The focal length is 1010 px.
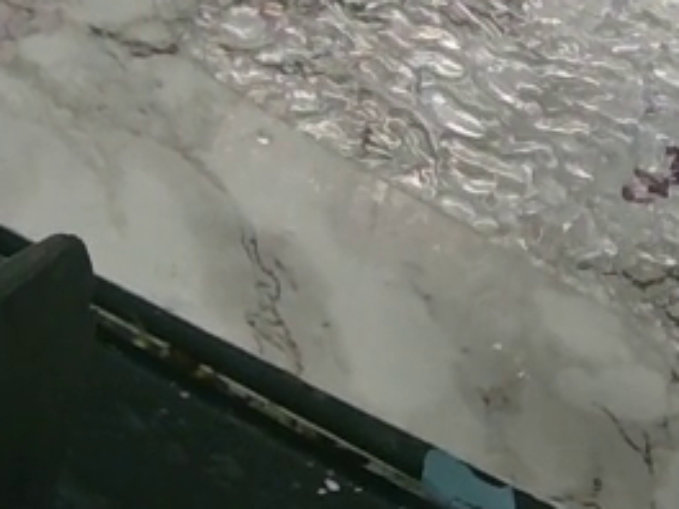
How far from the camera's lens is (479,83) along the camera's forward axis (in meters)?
0.25

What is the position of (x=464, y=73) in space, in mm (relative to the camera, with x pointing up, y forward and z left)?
(46, 250, -32)

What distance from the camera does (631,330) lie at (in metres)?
0.24

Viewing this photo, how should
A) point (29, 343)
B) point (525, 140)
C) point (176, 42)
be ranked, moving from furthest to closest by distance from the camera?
point (176, 42) → point (525, 140) → point (29, 343)

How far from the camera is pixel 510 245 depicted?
9.97 inches

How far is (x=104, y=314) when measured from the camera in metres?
0.30

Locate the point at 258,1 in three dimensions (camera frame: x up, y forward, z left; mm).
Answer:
(68, 268, 22)

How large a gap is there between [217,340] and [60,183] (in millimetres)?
66

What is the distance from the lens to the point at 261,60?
27.1cm

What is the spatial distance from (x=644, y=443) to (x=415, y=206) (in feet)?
0.27

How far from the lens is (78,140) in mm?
297

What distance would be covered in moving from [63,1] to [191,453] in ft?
0.44

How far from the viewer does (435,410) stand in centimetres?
26.9

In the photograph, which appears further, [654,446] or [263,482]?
[263,482]

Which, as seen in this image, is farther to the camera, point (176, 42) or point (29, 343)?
point (176, 42)

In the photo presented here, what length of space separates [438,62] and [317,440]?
110 mm

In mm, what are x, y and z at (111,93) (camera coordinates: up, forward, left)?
(46, 291, 65)

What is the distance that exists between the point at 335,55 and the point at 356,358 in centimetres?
8.1

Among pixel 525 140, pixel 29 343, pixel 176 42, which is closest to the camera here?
pixel 29 343

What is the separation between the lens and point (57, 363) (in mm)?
141

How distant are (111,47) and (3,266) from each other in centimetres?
16.8

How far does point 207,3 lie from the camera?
0.27m

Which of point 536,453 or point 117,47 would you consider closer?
point 536,453
